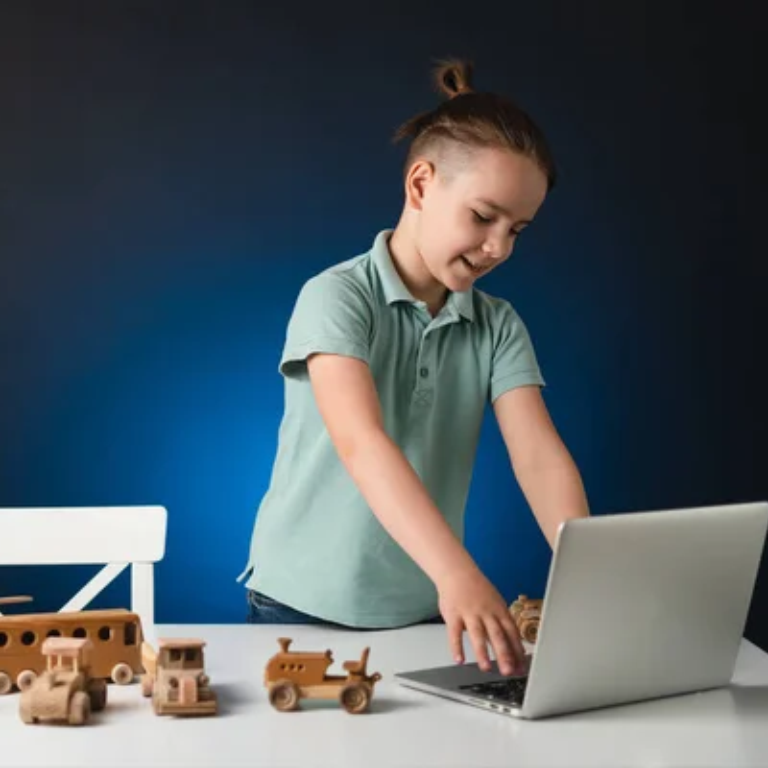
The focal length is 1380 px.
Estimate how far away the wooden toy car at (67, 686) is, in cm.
118.0
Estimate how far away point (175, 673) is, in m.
1.203
